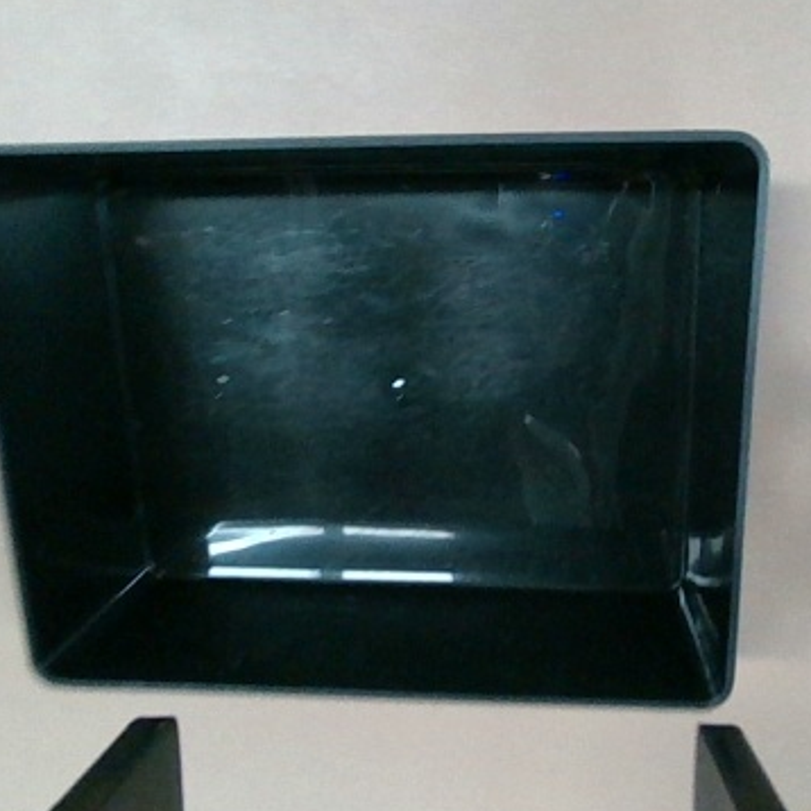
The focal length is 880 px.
Checking alignment with the box at <388, 653>: does the arm go left or right?
left
how far till the fingertips are even with the box at <388, 653>
I need it in cm. Roughly is fine. Just the number.
23
